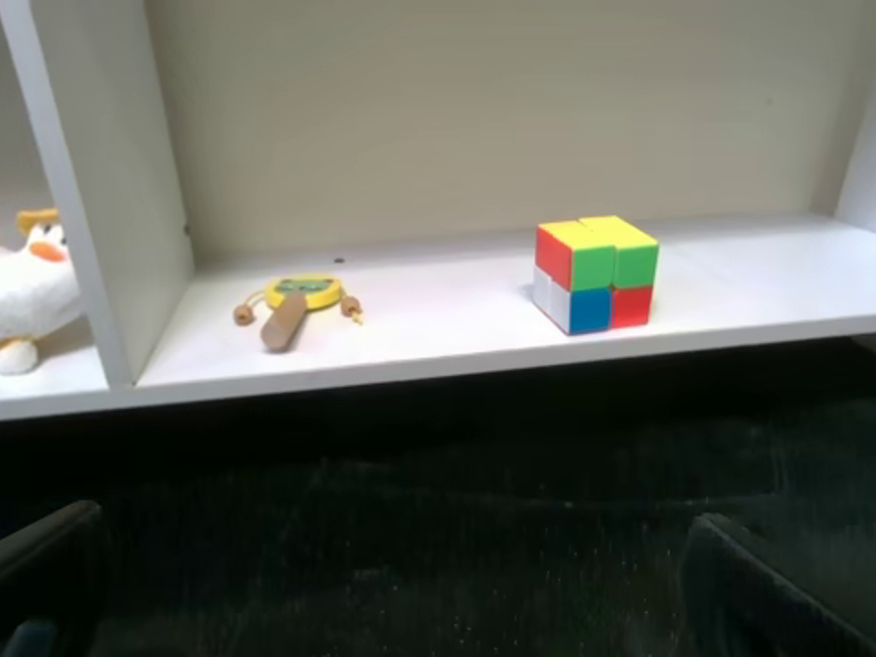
find the forward offset of the yellow rattle toy at (296, 294) from the fingertips along the approach axis
Answer in inches. Just the number.

10.8

What side-to-side motion aligns the claw with the yellow rattle toy at (296, 294) in inches?

2.7 to the left

